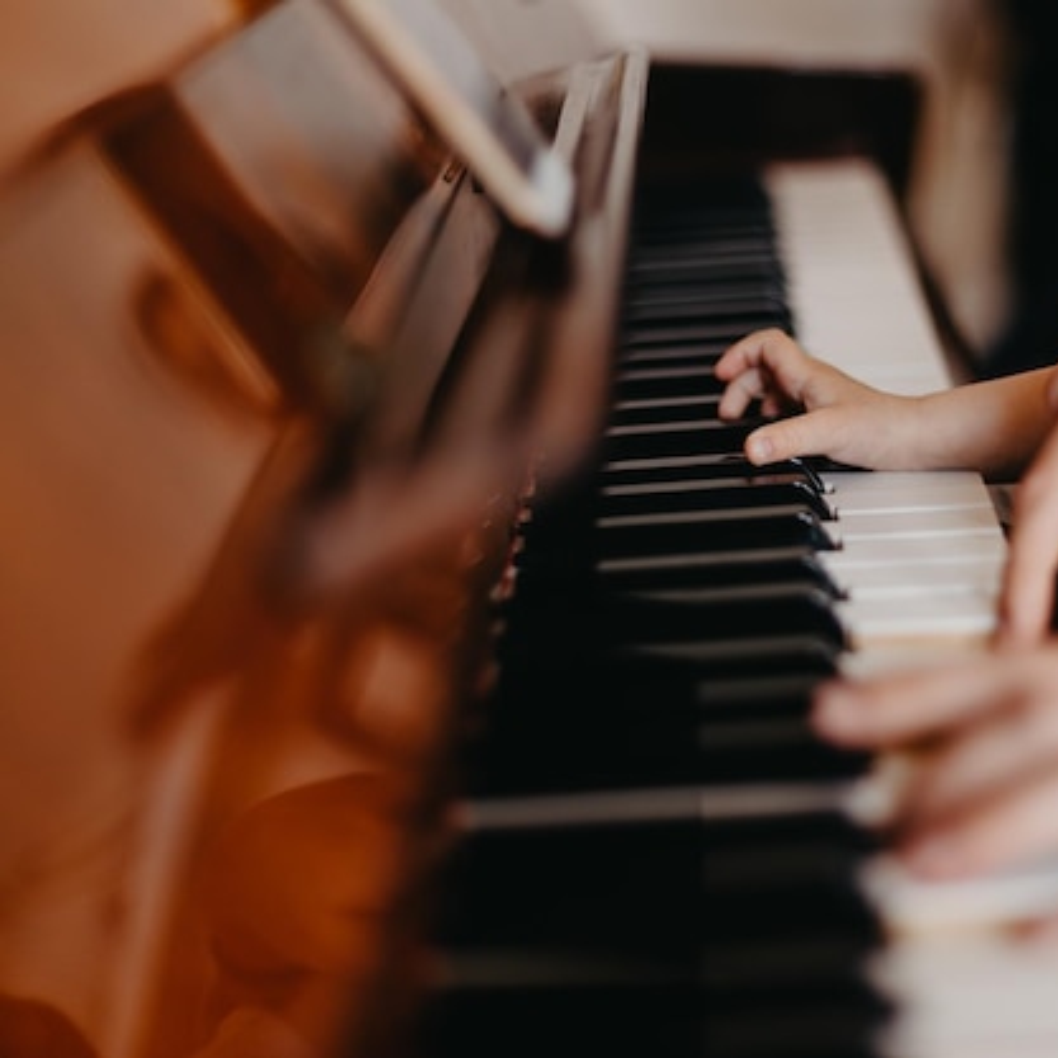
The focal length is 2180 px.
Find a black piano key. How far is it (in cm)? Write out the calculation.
Location: (719, 572)
Opposite edges: (597, 572), (828, 572)
Apparent span = 828 - 597 = 231 px
True span ≈ 9.0 cm
Depth = focal length · true span / apparent span = 2180 · 9.0 / 231 = 84.9 cm
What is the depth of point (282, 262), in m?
0.909
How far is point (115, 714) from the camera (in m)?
0.775
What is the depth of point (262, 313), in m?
0.868
